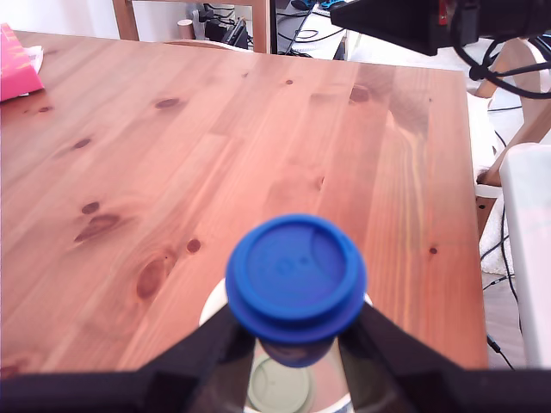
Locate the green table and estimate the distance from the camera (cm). No green table in view
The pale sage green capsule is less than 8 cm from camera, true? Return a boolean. False
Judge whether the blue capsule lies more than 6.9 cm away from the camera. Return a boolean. True
